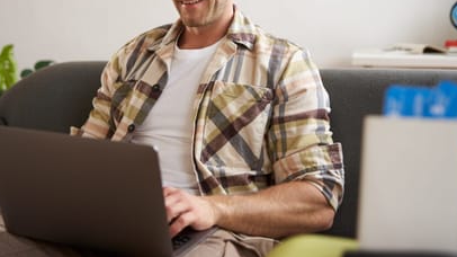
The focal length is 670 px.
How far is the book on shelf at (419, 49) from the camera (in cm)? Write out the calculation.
Opposite edges: (385, 48), (445, 51)
Actual span: about 22.7 cm
Span in the image = sqrt((445 - 385)^2 + (51 - 48)^2) = 60 px
Depth = focal length * actual span / span in the image = 670 * 22.7 / 60 = 253.5 cm
